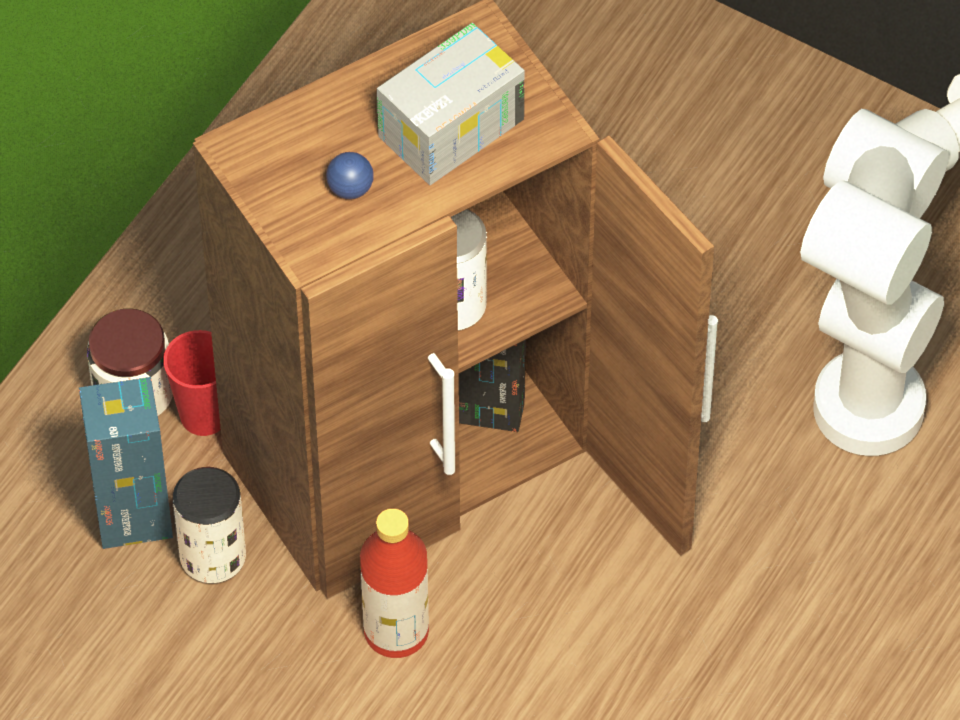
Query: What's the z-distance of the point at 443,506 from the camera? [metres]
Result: 4.32
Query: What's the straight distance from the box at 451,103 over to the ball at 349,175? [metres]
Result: 0.11
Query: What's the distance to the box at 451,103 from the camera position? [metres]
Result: 3.91
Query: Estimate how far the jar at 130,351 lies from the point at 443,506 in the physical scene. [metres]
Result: 0.35
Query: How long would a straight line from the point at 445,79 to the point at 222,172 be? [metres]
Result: 0.22
